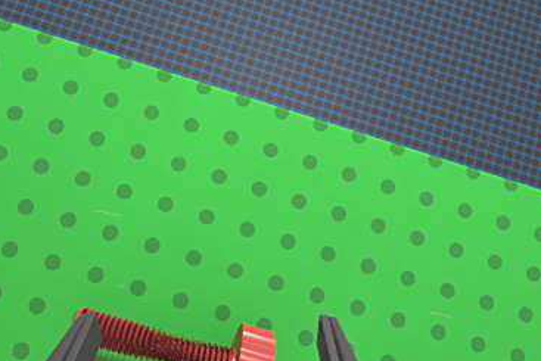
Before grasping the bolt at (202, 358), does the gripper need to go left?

yes

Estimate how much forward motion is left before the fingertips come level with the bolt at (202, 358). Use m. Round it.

0.06 meters

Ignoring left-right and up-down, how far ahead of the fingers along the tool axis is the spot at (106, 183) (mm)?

143 millimeters

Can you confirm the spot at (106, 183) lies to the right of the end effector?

no

